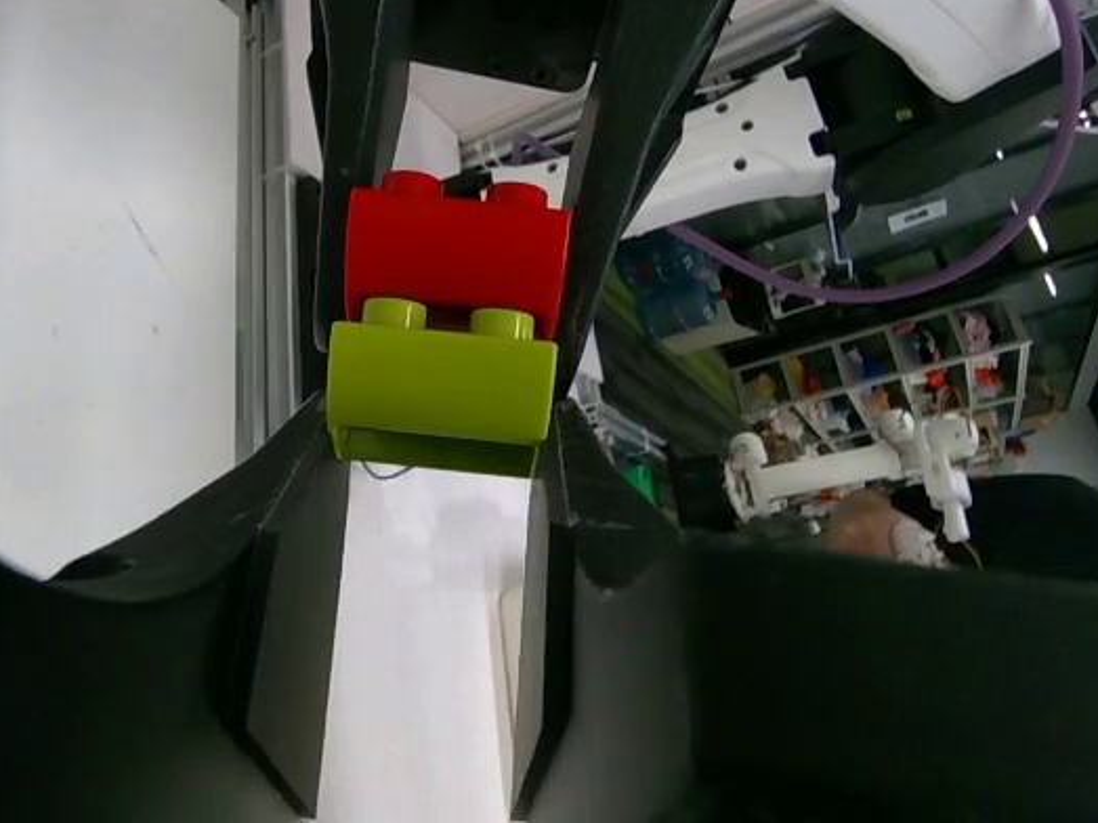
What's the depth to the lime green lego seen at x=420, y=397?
About 11.8cm.
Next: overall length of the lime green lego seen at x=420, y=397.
About 3.2cm.
